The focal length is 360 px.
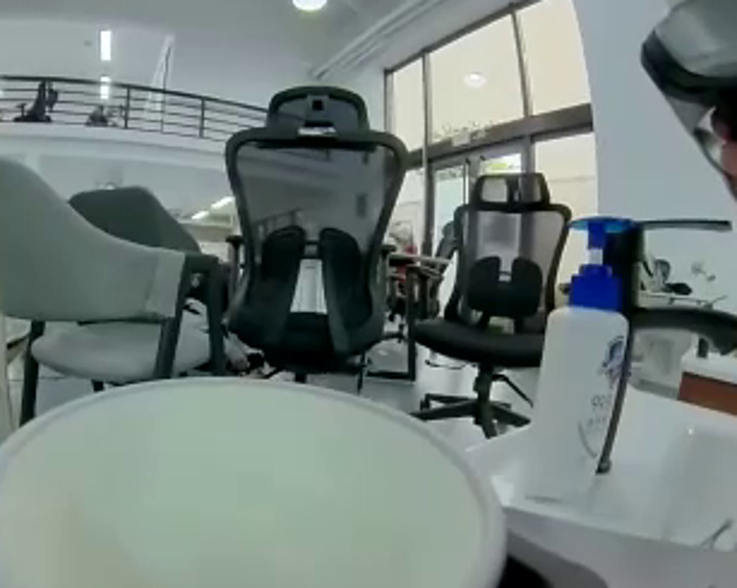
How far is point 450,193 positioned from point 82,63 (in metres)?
6.267

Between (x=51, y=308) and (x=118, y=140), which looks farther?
(x=118, y=140)

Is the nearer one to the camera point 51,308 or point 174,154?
point 51,308

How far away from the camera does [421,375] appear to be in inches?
93.32

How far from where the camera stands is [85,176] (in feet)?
14.060

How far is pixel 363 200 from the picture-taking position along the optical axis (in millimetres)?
1067

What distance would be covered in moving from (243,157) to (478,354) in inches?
37.27

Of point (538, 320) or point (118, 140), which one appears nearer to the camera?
point (538, 320)

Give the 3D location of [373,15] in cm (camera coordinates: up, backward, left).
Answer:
(415.0, -496.9, -32.8)

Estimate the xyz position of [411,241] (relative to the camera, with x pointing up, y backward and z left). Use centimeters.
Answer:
(75.4, -542.5, -62.6)

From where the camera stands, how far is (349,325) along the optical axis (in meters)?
1.078

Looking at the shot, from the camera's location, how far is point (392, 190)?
1072mm

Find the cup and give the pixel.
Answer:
(241,550)

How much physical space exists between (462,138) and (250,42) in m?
3.555

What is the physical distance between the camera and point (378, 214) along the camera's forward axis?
1.091 metres

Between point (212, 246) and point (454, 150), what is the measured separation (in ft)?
13.076

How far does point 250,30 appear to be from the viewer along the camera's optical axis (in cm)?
497.4

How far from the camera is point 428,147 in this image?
532.4 centimetres
